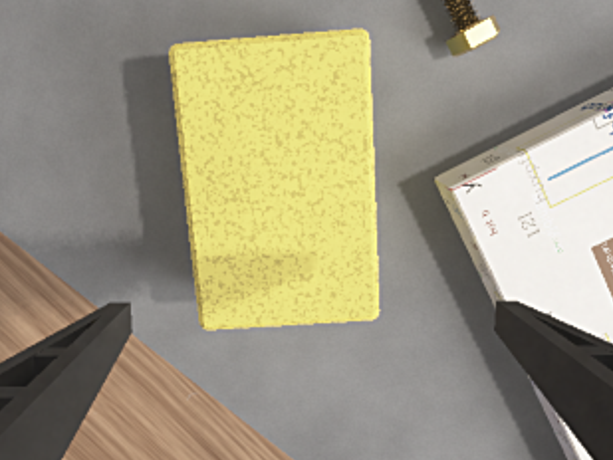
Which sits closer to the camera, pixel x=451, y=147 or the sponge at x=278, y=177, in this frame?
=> the sponge at x=278, y=177
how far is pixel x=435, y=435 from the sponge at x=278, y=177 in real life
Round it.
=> roughly 5 inches
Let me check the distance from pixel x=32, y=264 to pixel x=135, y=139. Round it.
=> roughly 3 inches
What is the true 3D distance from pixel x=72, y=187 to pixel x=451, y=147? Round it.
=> roughly 6 inches
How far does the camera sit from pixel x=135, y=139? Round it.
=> roughly 8 inches
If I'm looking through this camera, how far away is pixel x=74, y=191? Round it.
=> roughly 8 inches
